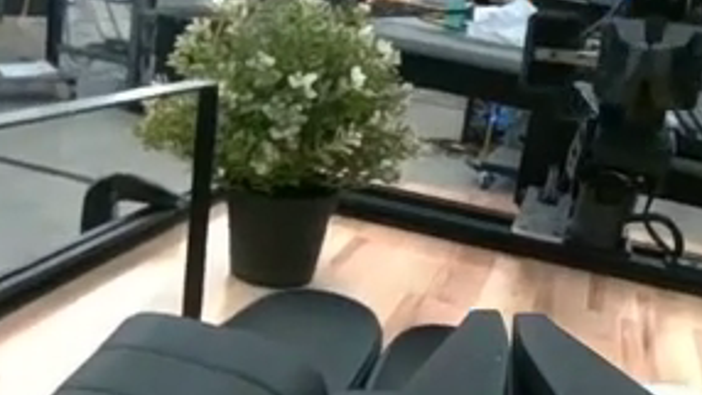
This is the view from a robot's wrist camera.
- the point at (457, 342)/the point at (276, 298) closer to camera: The point at (457, 342)
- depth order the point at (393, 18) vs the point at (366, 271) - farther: The point at (393, 18)
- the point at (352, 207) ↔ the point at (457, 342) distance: 28.4 inches
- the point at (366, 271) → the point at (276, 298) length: 10.6 inches
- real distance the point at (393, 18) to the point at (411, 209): 24.1 inches
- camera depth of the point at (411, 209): 31.7 inches
